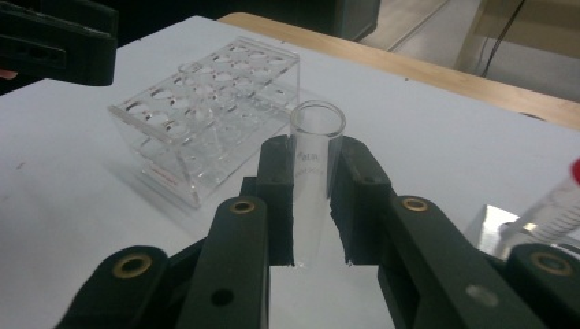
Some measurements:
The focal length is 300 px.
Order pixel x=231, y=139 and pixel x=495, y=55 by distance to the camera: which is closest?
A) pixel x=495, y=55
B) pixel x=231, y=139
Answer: B)
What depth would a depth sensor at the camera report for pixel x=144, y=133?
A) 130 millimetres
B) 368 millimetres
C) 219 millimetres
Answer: C)
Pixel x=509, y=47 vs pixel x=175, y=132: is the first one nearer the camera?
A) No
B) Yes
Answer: A)
